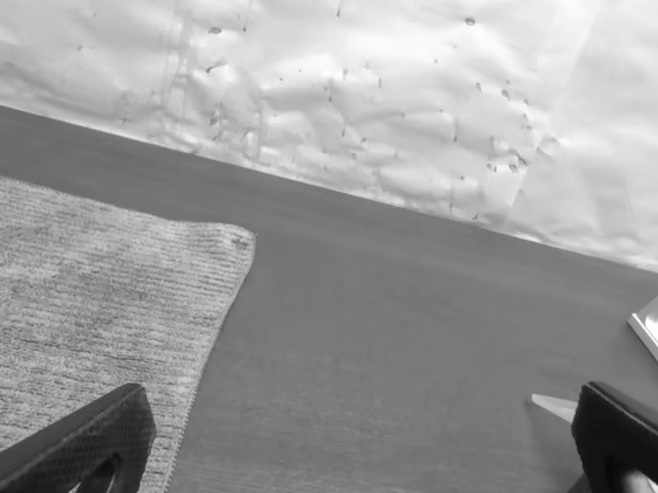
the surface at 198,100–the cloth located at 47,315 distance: 36.4 cm.
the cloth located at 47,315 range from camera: 31.7 cm.
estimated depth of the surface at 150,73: 57.8 cm.
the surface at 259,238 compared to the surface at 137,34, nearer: The surface at 259,238.
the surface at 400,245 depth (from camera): 53.6 cm.
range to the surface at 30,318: 31.2 cm.
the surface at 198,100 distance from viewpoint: 59.1 cm.
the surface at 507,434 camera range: 32.3 cm.
